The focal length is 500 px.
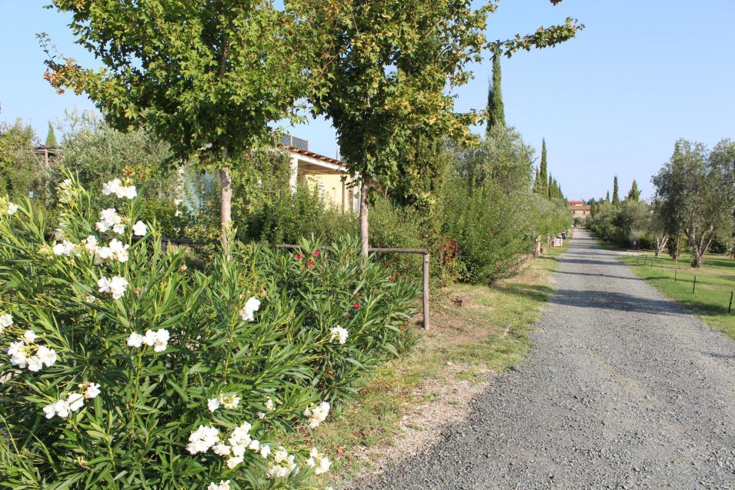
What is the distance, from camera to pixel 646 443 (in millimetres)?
4121

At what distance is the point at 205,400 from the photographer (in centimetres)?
220

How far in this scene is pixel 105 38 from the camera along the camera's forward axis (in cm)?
460

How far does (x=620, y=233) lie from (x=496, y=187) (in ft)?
140

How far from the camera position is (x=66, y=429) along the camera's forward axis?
6.97ft

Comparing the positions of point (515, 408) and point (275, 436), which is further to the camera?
point (515, 408)

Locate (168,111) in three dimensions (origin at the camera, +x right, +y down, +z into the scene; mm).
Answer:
(-1969, -1324, 4945)

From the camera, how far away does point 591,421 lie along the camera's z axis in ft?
15.0

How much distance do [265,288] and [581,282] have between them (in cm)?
1558

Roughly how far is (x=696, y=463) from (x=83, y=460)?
4.13 meters

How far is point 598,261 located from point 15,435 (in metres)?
31.2

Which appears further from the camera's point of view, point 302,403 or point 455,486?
point 455,486

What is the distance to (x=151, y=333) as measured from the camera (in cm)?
204

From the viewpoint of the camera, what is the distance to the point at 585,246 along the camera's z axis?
51.7 metres

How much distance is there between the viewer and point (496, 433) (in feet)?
13.9

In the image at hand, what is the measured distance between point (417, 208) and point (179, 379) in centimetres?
905

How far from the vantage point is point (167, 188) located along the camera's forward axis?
14680 millimetres

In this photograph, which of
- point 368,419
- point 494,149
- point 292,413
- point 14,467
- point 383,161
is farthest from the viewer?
point 494,149

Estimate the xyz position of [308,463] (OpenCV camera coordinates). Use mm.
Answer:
(-296, 1102, 2516)

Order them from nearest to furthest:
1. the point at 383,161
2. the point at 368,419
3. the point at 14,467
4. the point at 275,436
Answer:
the point at 14,467 → the point at 275,436 → the point at 368,419 → the point at 383,161

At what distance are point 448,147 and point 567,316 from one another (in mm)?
12431

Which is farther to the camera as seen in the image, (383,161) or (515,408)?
(383,161)

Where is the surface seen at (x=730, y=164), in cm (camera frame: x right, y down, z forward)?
(1584, -354, 2183)
